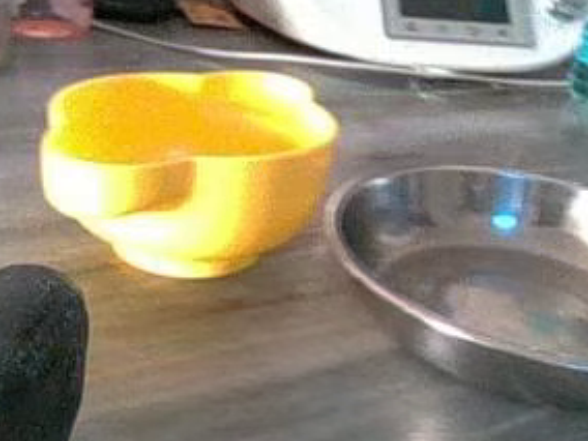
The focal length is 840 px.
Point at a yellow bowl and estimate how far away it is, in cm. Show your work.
Location: (197, 172)
Endpoints: (42, 174), (326, 174)
Size in the image = 326 - 42 = 284 px
Real size ≈ 10.0 cm
Depth = focal length × real size / size in the image = 840 × 10.0 / 284 = 29.6 cm
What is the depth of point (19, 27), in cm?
62.1
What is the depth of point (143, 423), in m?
0.246
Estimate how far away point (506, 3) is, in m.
0.643
